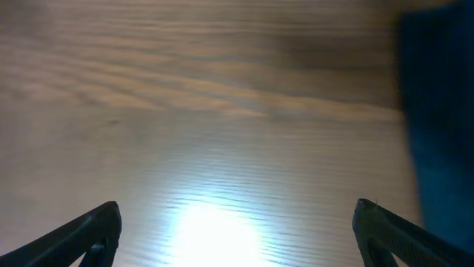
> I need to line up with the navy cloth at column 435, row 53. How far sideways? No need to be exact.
7 inches right
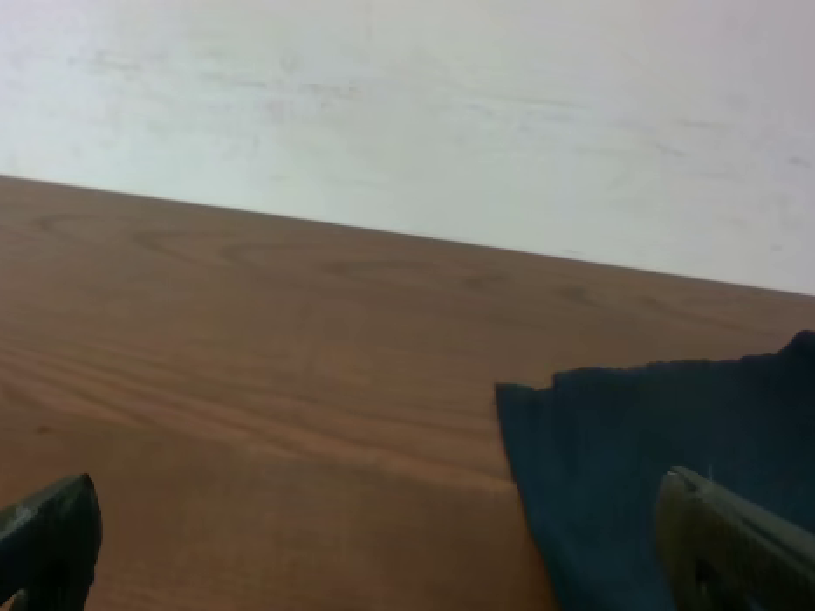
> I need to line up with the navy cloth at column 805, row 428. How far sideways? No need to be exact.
11 inches right
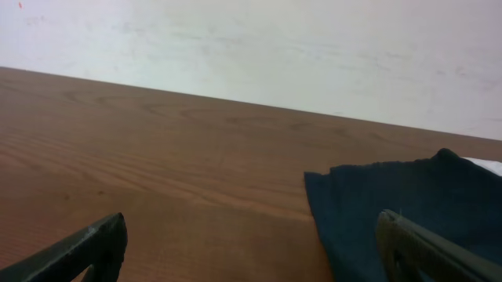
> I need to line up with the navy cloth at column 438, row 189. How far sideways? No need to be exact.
11 inches right
